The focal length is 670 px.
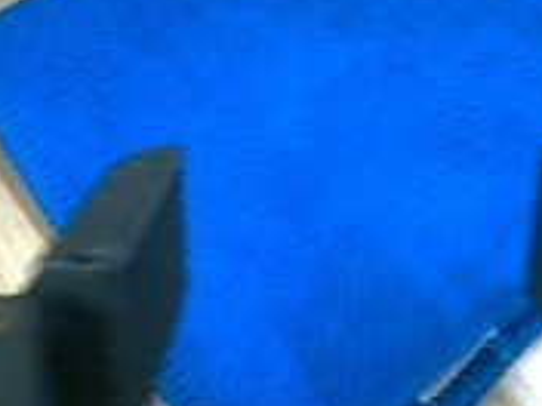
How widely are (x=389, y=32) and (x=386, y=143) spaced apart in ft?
0.11

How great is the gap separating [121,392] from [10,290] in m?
0.10

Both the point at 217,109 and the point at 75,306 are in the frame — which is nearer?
the point at 75,306

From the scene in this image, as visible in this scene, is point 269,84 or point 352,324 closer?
point 352,324

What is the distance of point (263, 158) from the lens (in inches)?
6.13

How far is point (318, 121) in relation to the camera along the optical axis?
0.520 feet

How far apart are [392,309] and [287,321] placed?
0.02 meters

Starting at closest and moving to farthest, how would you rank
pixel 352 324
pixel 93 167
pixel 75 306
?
pixel 75 306, pixel 352 324, pixel 93 167

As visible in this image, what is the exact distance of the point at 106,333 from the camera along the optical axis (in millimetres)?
69

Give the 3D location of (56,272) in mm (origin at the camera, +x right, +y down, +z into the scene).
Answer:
(-21, 7, 68)

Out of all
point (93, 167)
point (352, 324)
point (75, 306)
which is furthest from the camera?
point (93, 167)

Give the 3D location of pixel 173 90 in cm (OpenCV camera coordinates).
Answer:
(-2.4, -2.9, 16.9)

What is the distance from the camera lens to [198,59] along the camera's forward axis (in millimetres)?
173

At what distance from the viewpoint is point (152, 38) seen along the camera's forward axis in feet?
0.58

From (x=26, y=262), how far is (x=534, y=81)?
128 mm

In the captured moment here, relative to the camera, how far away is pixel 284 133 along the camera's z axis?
0.518ft

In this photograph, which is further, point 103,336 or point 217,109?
point 217,109

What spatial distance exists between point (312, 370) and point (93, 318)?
70mm

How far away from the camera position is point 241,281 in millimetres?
142

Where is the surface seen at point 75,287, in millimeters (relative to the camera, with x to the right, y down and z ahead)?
(-19, 8, 68)

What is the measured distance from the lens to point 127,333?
0.07m

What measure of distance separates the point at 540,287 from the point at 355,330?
0.05 meters

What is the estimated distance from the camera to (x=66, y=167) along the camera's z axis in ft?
0.53
